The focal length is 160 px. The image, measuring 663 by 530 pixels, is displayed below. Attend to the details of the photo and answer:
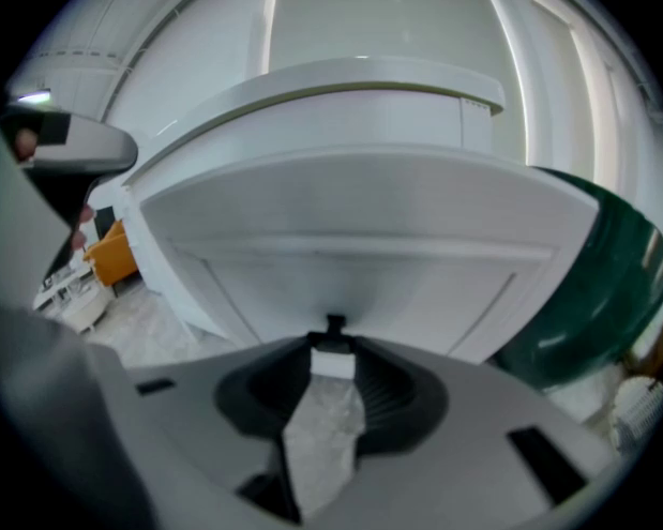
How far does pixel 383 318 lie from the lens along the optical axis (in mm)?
105

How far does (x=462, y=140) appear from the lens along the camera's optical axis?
143mm

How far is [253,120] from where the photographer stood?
18.3 cm

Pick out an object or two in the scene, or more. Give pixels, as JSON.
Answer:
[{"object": "small black handle", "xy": [334, 326]}]

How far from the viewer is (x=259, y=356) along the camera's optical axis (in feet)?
0.244

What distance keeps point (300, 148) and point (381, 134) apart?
113 mm

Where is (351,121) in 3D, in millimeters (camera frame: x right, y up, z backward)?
(27, 187, -167)

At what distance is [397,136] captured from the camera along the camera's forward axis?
0.539 feet

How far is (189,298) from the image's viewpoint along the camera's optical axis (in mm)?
445

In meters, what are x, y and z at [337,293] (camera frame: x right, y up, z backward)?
(0.004, -0.019, -0.102)

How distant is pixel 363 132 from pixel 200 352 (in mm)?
981

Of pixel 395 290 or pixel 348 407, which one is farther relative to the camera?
pixel 348 407

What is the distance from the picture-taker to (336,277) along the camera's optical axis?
9.7cm

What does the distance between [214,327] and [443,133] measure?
76.1cm

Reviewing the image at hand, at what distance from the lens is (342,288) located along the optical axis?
10.0 cm
